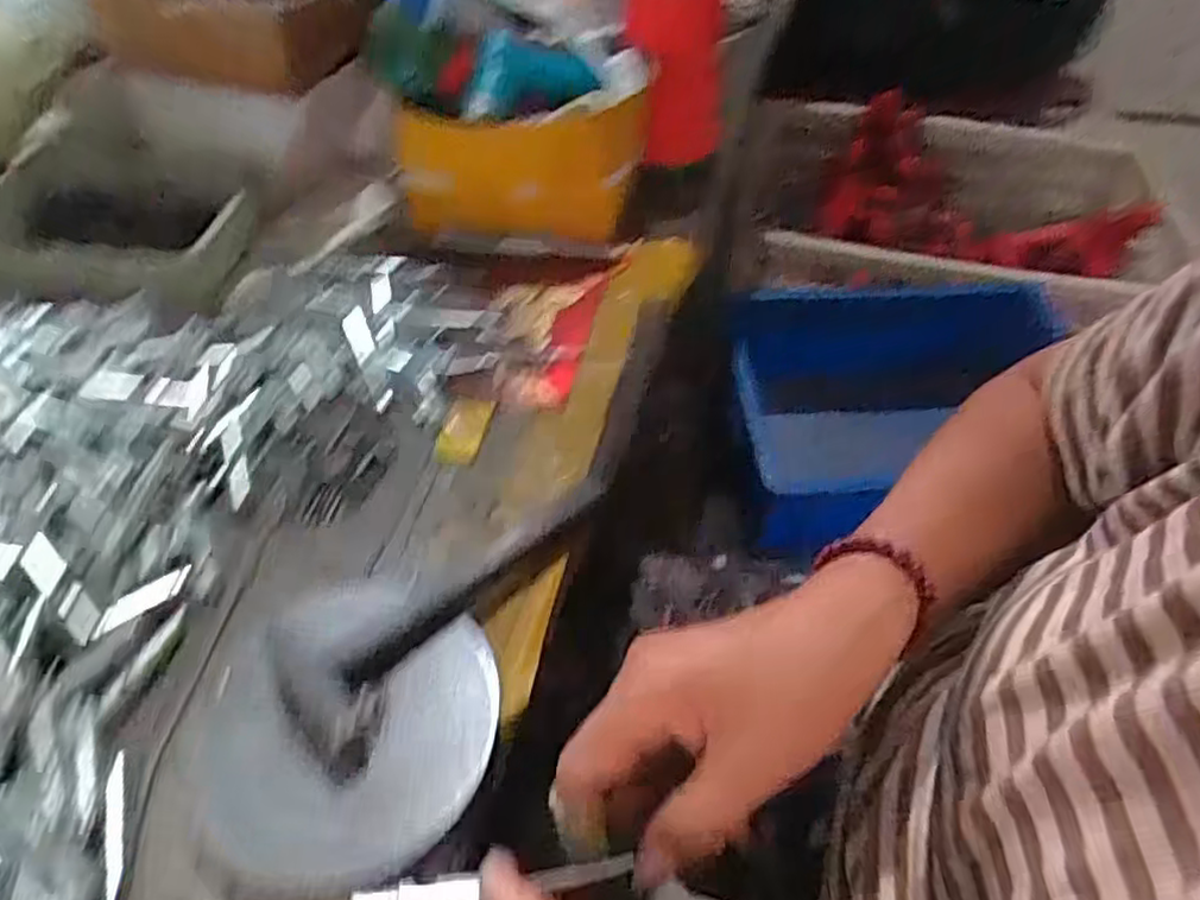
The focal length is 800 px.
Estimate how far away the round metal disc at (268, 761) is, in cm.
33.2
